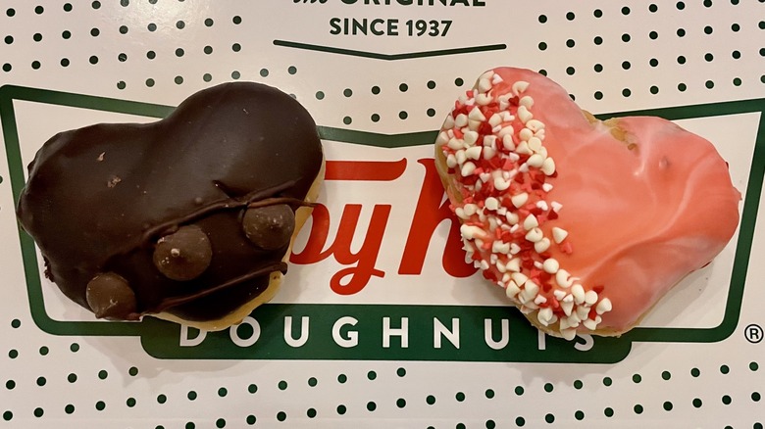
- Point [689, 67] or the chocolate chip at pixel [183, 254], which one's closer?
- The chocolate chip at pixel [183, 254]
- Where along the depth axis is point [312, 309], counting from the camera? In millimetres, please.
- Roughly 364 millimetres
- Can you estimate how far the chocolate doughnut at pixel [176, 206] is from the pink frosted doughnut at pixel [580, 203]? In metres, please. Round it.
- Roughly 0.13 metres
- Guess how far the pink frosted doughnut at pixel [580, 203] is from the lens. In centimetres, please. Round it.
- Roughly 34 centimetres
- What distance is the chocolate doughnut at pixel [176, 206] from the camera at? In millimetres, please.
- Roughly 323 millimetres
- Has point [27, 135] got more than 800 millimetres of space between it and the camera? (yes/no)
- No
